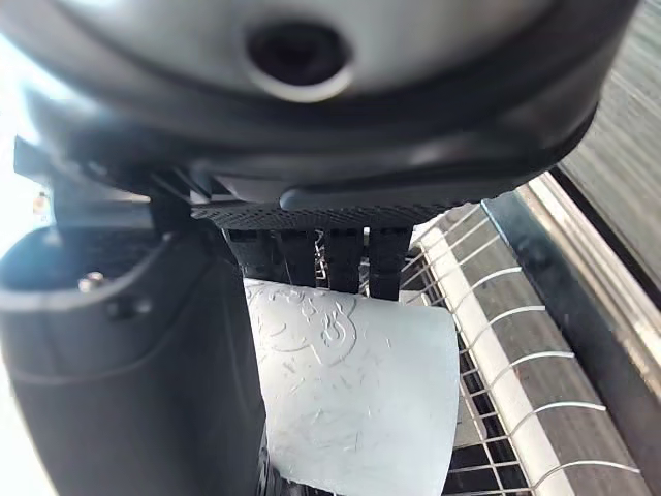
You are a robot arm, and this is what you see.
**Is point (452,419) more distant from the camera than 2 inches? Format: JSON**
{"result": true}

**how far away is point (228,286) from point (219,425)
I need it in inches. A rough figure will do. Format: JSON**
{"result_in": 1}

**Find the distance between point (452,419) and point (247,217). I need it in inches. A rough figure will do. Format: JSON**
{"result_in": 4}

**please estimate depth for point (201,147)
I need it in inches. A rough figure will do. Format: JSON**
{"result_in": 2}

